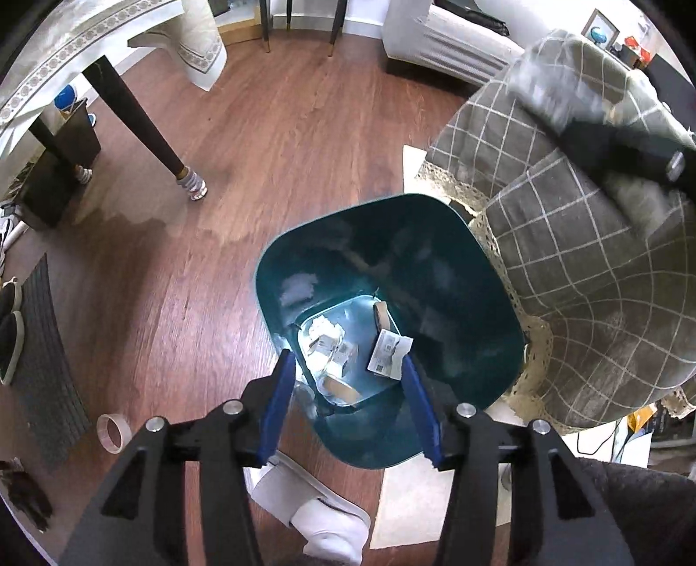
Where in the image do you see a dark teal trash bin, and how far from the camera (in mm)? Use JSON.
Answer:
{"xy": [441, 279], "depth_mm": 345}

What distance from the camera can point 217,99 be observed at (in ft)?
2.291

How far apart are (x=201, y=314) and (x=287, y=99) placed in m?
0.714

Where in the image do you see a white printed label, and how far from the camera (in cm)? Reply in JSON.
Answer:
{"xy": [390, 356], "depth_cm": 45.0}

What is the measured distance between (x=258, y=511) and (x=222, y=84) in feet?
4.217

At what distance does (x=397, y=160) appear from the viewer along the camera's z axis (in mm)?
679

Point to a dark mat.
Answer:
(47, 371)

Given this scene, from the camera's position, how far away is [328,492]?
1.240 ft

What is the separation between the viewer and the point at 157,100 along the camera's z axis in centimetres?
68.6

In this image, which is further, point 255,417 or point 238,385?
point 238,385

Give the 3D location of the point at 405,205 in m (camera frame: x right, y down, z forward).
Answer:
(0.063, -0.085, 0.283)

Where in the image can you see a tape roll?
(113, 432)

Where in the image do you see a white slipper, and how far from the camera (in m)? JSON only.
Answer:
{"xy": [285, 491], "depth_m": 0.358}

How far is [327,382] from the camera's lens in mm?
449

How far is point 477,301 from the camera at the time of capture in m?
0.291

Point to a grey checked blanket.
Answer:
(590, 283)

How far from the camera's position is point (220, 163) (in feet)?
1.959

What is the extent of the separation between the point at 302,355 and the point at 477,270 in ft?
1.042

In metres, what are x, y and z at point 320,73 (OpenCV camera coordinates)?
(-0.106, -0.819, 0.813)

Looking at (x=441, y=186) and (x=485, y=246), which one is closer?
(x=485, y=246)

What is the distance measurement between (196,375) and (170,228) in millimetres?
338

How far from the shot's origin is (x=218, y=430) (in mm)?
62

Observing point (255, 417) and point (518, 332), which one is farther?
point (518, 332)
